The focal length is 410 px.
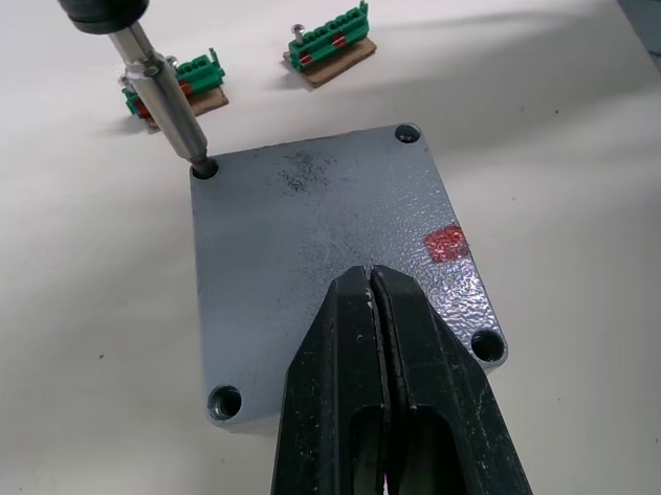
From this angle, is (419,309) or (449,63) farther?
(449,63)

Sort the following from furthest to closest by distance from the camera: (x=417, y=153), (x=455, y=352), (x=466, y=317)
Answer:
(x=417, y=153) → (x=466, y=317) → (x=455, y=352)

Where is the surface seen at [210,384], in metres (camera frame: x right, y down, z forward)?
(-0.029, 0.033, 0.099)

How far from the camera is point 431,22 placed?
237mm

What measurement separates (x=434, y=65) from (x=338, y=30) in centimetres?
5.5

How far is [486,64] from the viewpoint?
0.722 feet

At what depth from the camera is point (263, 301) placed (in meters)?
0.11

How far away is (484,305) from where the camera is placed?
10.1 centimetres

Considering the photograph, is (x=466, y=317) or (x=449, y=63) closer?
(x=466, y=317)

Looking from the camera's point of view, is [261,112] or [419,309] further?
[261,112]

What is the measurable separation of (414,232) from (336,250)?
0.02 metres

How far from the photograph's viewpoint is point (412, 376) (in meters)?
0.06

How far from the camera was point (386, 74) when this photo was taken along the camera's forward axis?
0.722ft

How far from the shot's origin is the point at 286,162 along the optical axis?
0.409 feet

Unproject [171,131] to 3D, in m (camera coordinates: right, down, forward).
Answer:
(-0.043, -0.031, 0.111)

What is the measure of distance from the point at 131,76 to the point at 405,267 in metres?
0.08

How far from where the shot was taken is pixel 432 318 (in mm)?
74

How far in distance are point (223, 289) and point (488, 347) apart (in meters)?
0.07

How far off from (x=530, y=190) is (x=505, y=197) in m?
0.01

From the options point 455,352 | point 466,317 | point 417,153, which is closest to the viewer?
point 455,352

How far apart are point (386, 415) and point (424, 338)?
0.049 feet

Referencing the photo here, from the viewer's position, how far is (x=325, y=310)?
0.267ft

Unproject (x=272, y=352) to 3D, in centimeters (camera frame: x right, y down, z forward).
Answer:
(-1.4, 2.5, 10.0)
